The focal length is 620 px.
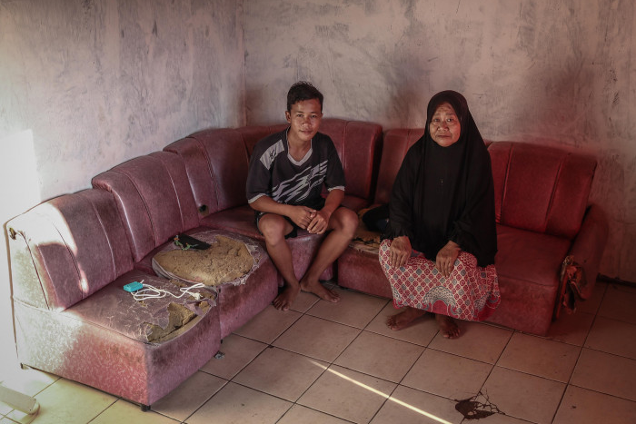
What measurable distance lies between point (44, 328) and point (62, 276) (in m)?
0.28

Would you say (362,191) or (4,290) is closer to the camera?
(4,290)

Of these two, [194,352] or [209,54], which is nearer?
[194,352]

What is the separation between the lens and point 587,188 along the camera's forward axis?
368 cm

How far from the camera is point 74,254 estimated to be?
3024 millimetres

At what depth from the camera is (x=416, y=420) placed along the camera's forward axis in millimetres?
2809

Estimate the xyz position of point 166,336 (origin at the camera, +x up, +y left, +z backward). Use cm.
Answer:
(-56, 68, -281)

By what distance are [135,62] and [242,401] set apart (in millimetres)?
2074

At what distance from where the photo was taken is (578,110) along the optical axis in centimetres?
383

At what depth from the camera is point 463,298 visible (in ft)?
10.6

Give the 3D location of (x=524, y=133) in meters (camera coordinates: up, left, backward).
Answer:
(0.50, -1.34, -4.02)

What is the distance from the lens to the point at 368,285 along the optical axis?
3.84 m

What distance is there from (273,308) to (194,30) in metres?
1.94

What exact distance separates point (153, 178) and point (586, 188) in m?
2.54

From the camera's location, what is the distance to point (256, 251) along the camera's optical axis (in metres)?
3.54

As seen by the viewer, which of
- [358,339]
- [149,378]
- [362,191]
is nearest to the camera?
[149,378]

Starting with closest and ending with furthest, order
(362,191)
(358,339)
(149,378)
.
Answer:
(149,378)
(358,339)
(362,191)

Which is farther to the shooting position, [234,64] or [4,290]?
[234,64]

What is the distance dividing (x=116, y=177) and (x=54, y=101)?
0.51 meters

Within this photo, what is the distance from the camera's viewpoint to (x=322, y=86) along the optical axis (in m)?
4.59

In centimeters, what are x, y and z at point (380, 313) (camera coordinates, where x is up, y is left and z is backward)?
(-61, -37, -371)

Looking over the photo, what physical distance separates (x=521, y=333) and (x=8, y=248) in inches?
107

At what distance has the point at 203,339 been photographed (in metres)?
3.07
